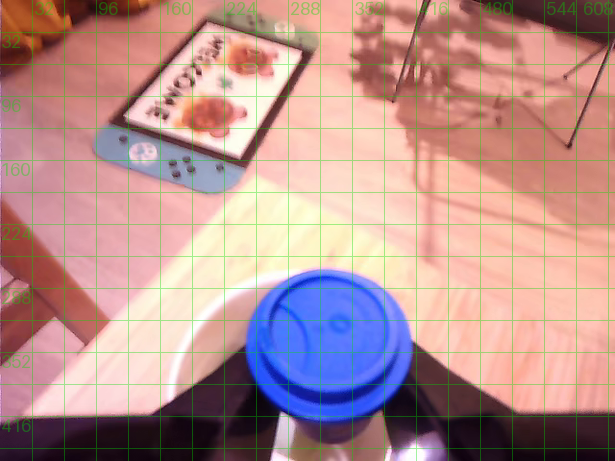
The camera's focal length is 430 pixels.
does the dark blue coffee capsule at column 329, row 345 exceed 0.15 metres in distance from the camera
No.
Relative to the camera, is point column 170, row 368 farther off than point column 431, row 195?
No.
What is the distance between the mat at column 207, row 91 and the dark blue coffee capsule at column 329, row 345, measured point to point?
1.43 metres.
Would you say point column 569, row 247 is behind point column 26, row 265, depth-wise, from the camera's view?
Yes.
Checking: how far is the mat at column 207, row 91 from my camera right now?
1.39 metres.
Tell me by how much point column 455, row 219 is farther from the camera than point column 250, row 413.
1.14 metres.
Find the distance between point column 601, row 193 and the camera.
1.34 metres.
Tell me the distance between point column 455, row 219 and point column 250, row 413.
1.22 metres.
